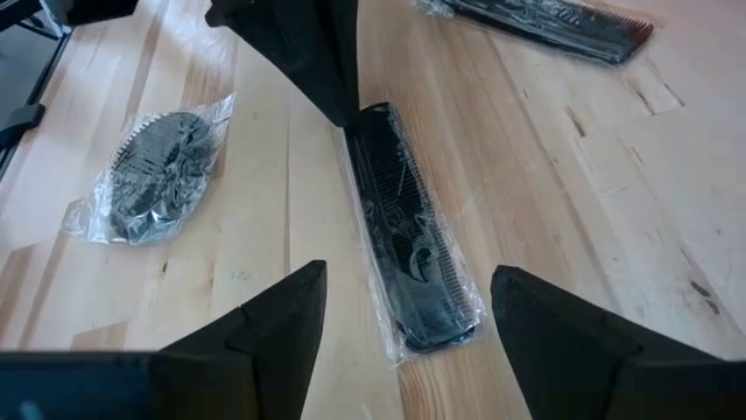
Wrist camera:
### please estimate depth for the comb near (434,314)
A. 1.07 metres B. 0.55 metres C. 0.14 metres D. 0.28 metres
C. 0.14 metres

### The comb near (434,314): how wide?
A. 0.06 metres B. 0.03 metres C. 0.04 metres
B. 0.03 metres

